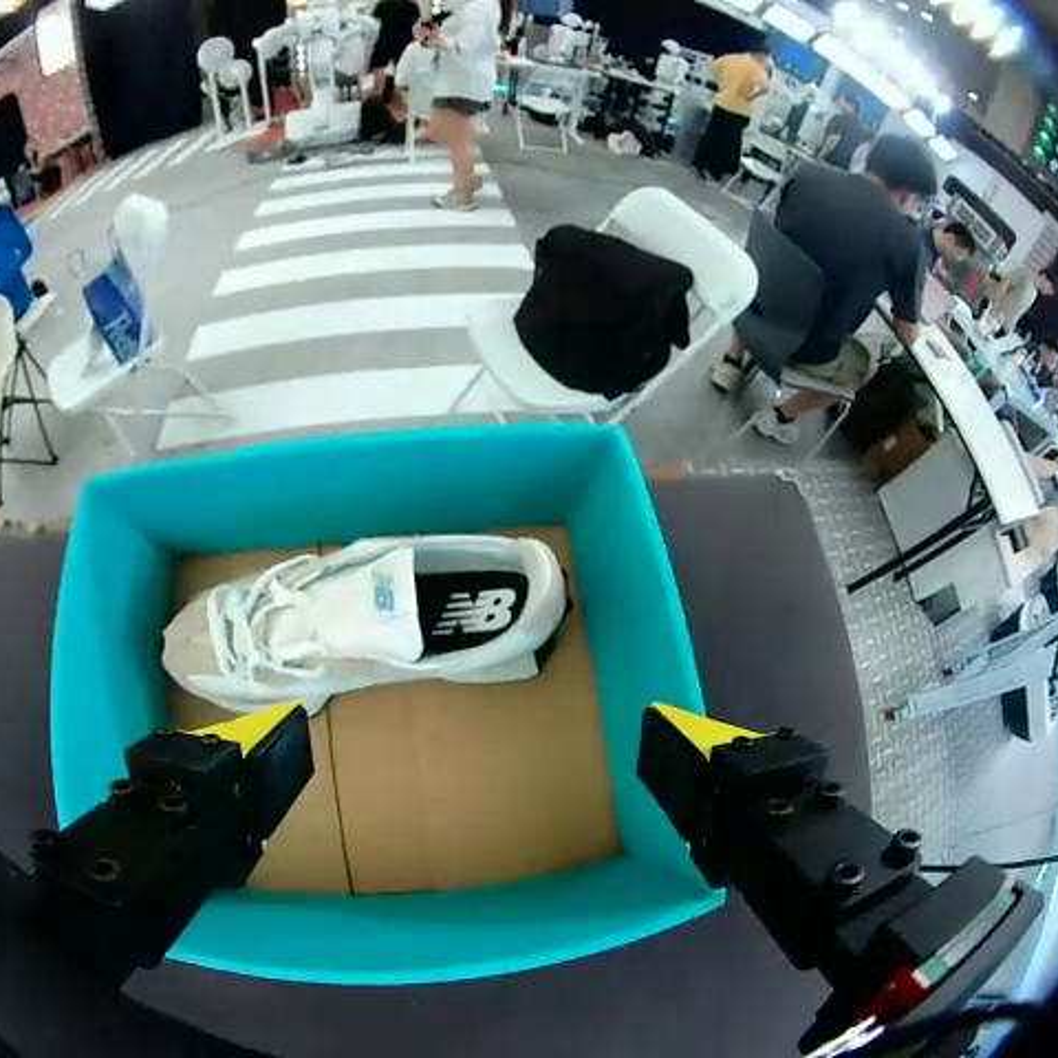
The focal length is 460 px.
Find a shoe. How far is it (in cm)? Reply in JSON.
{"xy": [307, 629], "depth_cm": 25.4}
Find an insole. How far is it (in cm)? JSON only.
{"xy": [463, 607], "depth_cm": 31.8}
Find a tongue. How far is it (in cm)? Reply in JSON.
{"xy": [362, 616], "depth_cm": 24.5}
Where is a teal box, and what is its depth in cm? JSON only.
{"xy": [303, 494], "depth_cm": 29.9}
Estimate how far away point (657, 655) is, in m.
0.25
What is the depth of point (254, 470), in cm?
26.5
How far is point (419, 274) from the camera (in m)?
1.74
